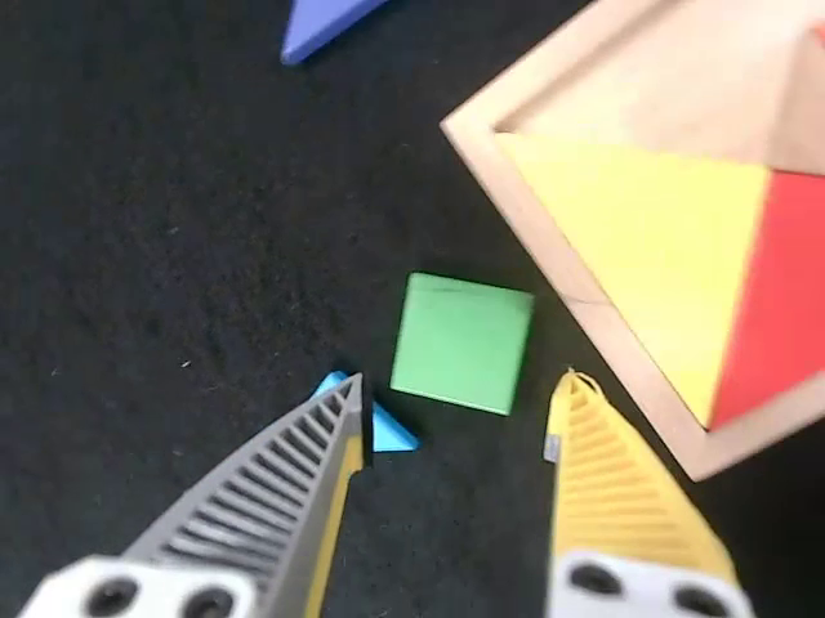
Query: A person stands in front of the camera, facing it. Which of their hands, left or right, is farther from the wooden tray located at (588, 294)?
Result: Right.
Query: After a vertical flip of this frame, where would the wooden tray located at (588, 294) appear: right or left?
Result: Right.
